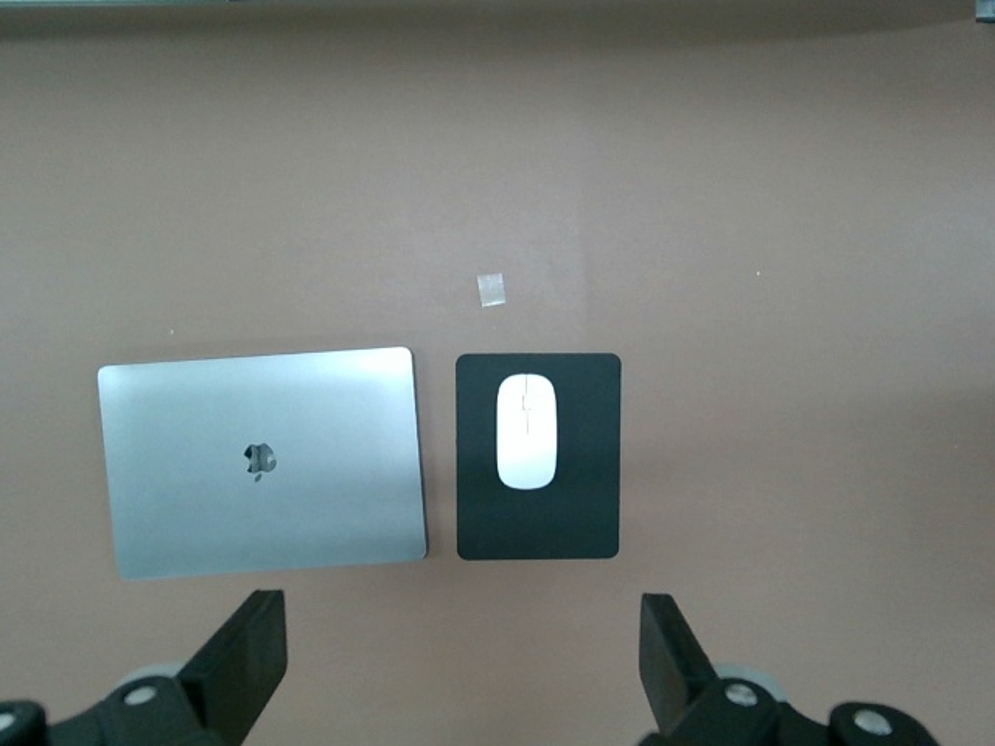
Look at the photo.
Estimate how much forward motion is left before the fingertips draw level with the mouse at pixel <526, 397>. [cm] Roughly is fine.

44 cm

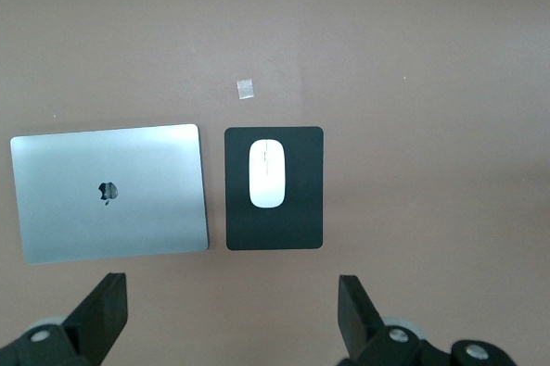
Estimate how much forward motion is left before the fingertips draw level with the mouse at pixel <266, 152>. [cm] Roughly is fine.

44 cm

